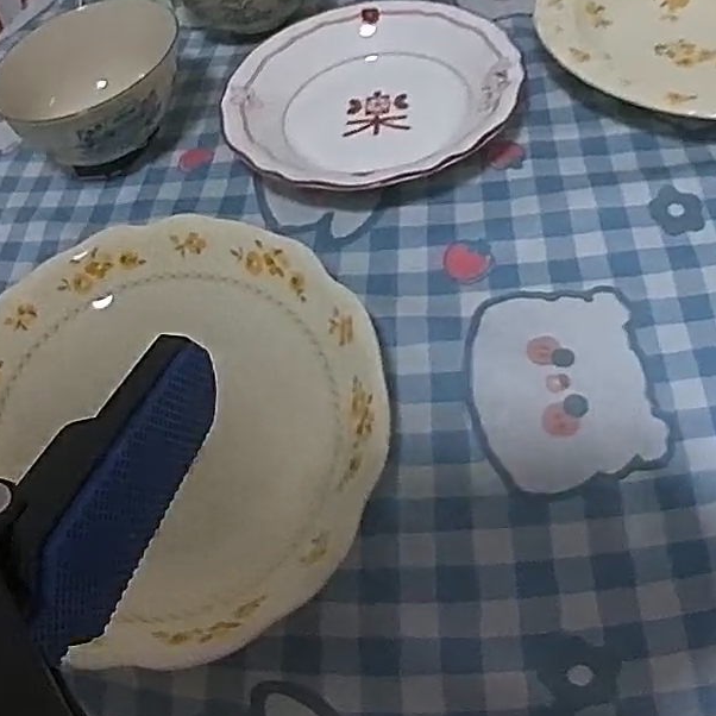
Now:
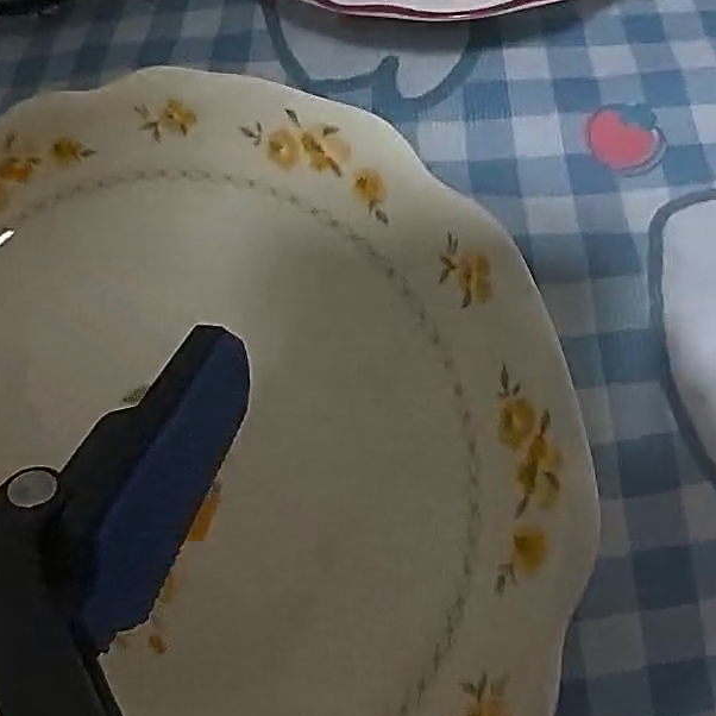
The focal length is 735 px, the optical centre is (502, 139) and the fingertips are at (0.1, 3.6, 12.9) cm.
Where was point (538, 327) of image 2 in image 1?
[372, 357]
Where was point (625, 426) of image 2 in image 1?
[438, 425]
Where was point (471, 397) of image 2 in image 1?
[339, 394]
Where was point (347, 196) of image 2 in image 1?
[286, 288]
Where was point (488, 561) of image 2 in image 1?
[336, 478]
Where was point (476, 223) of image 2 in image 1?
[348, 301]
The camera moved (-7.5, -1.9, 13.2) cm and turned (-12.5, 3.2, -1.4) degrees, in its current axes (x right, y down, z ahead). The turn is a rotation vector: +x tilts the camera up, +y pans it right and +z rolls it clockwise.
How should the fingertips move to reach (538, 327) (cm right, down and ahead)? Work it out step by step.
Match in image 1: (372, 357)
Lens distortion: small
With the camera's turn undone = (372, 357) rotated by (12.5, -3.2, 1.4) degrees = (332, 189)
Disparity in x = 332 - 538 = -206 px
Pixels from centre = 332 - 502 = -170 px
Depth = (focal length × move right - pixels from centre × move ahead) / disparity = (735 × (-7.5) - (-170) × 13.2) / (-206) = (-5512.5 - (-2244)) / (-206) = -3268.5 / (-206) = 15.9 cm
Right of the camera = (x - centre x) × depth / focal length = (538 - 502) × 15.9 / 735 = 0.8 cm
Down from the camera = (y - centre y) × depth / focal length = (327 - 139) × 15.9 / 735 = 4.1 cm
From the fingertips = (right, down, depth) - fingertips = (0.8, 4.1, 15.9) - (0.1, 3.6, 12.9) = (0.7, 0.5, 3.0) cm
Between the fingers? no
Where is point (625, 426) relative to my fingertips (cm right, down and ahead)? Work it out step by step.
Match in image 1: (438, 425)
Lens distortion: large, but it has little effect on this depth
With the camera's turn undone = (438, 425) rotated by (12.5, -3.2, 1.4) degrees = (396, 251)
Disparity in x = 396 - 625 = -229 px
Pixels from centre = 396 - 502 = -106 px
Depth = (focal length × move right - pixels from centre × move ahead) / disparity = (735 × (-7.5) - (-106) × 13.2) / (-229) = (-5512.5 - (-1399.2)) / (-229) = -4113.3 / (-229) = 18.0 cm
Right of the camera ≈ 3.2 cm
Down from the camera ≈ 7.5 cm
From the fingertips = (right, down, depth) - fingertips = (3.2, 7.5, 18.0) - (0.1, 3.6, 12.9) = (3.1, 3.9, 5.1) cm
Between the fingers? no
